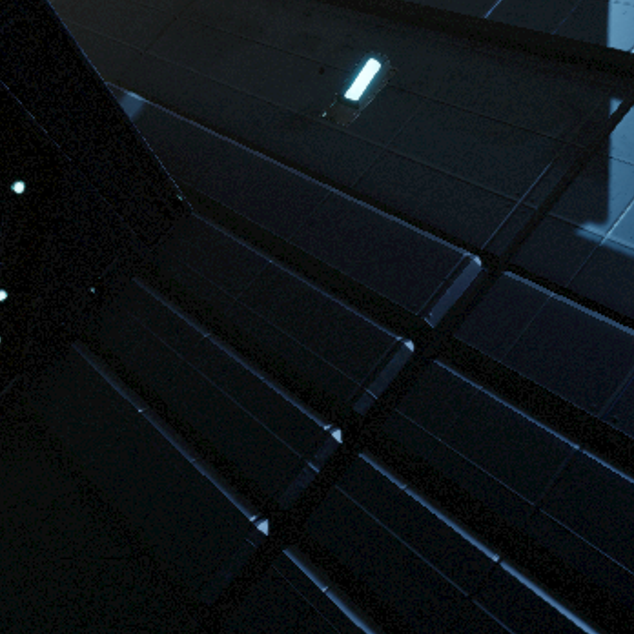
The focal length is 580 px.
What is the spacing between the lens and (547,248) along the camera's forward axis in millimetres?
5195

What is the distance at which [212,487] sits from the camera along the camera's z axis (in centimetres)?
468

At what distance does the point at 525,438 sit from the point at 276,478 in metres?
1.87

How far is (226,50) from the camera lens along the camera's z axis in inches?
302

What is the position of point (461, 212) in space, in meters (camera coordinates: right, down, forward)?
(1.30, -0.96, 5.58)

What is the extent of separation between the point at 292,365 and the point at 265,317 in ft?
1.86

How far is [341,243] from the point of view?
549 centimetres

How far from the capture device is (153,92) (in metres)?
7.70

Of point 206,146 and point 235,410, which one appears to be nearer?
point 235,410

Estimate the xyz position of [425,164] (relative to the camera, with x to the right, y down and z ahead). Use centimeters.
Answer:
(104, -149, 594)

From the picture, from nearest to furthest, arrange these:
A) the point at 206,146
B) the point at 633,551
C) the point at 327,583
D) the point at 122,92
the point at 633,551, the point at 327,583, the point at 206,146, the point at 122,92

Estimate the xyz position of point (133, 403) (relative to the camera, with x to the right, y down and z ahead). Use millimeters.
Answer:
(-1721, 814, 5262)

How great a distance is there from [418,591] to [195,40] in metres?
7.29

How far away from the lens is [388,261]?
5272 mm

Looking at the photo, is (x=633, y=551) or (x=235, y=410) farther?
(x=235, y=410)

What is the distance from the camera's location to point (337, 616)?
403cm

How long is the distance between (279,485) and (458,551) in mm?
1372

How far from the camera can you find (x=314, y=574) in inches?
166

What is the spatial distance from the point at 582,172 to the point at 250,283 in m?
3.11

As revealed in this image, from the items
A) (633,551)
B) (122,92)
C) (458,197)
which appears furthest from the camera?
(122,92)

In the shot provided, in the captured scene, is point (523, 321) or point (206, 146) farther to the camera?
point (206, 146)

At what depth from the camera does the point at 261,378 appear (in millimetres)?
5062

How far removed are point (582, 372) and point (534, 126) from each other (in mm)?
2611
